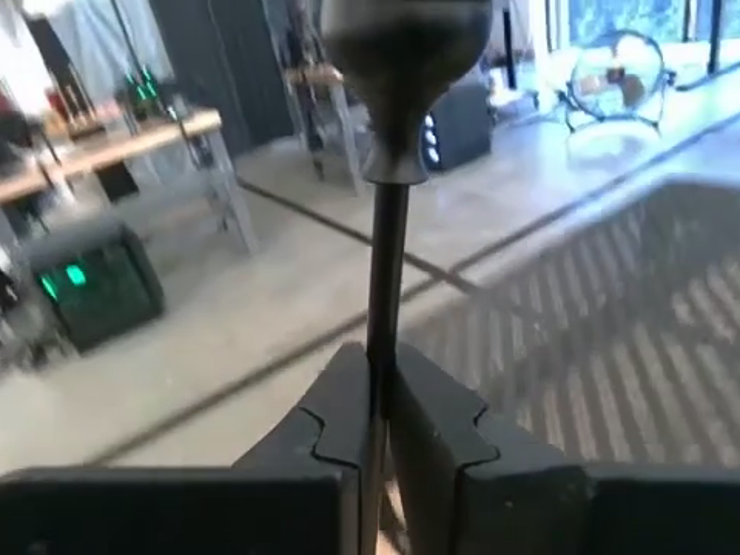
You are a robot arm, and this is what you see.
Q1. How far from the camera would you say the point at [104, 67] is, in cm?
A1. 368 cm from the camera.

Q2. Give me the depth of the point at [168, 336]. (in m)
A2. 2.48 m or so.

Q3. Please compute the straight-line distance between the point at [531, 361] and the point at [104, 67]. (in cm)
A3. Roughly 423 cm in a straight line.

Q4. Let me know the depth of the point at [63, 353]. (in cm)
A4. Looks like 252 cm.

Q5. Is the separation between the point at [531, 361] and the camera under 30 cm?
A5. nope

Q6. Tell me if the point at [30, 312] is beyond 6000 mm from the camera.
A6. nope

